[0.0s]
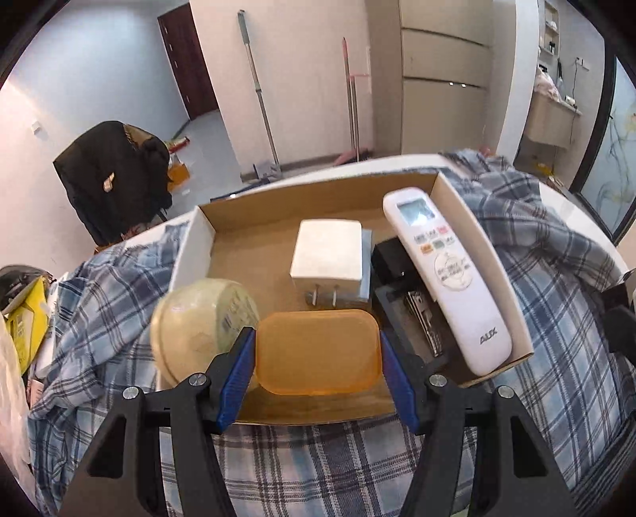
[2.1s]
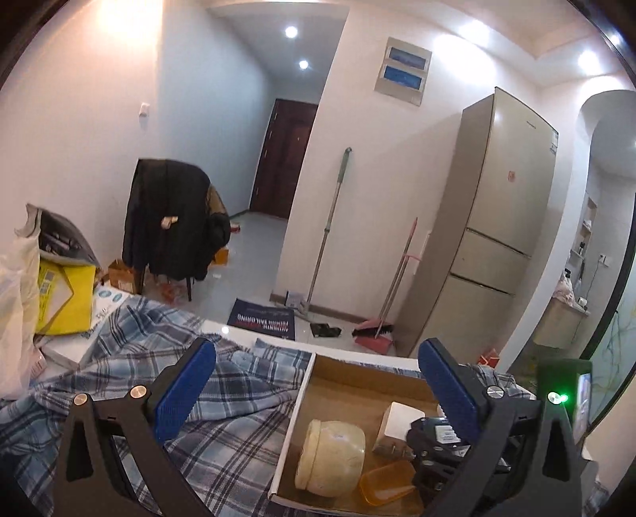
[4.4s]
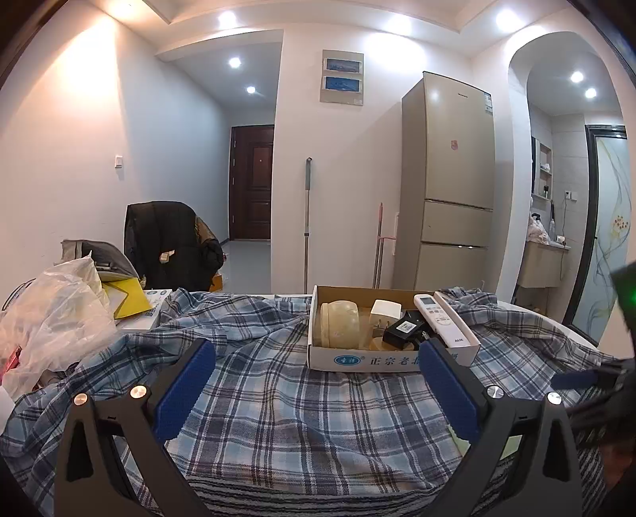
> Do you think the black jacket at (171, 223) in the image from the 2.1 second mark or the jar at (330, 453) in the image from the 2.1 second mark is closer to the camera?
The jar
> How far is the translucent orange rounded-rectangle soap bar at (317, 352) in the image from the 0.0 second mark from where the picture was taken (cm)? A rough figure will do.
10 cm
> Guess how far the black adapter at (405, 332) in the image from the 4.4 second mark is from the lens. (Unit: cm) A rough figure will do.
31 cm
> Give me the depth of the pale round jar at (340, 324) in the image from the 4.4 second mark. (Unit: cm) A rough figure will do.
28 cm
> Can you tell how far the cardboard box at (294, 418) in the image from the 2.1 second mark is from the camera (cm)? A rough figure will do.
19 cm
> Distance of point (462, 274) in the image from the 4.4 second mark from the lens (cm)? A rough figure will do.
137 cm
